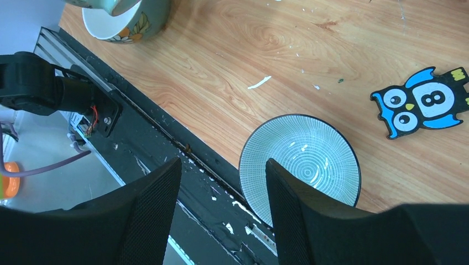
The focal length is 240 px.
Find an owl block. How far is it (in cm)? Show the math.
Location: (421, 104)
Edge pixels: (416, 72), (428, 129)
Span in pixels = √((428 - 416)² + (129 - 72)²) = 58 px
True span ≈ 5.1 cm
Depth = focal length × true span / span in pixels = 240 × 5.1 / 58 = 21.1 cm
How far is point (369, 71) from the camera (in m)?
0.244
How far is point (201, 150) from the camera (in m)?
0.351
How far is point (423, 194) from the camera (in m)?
0.217
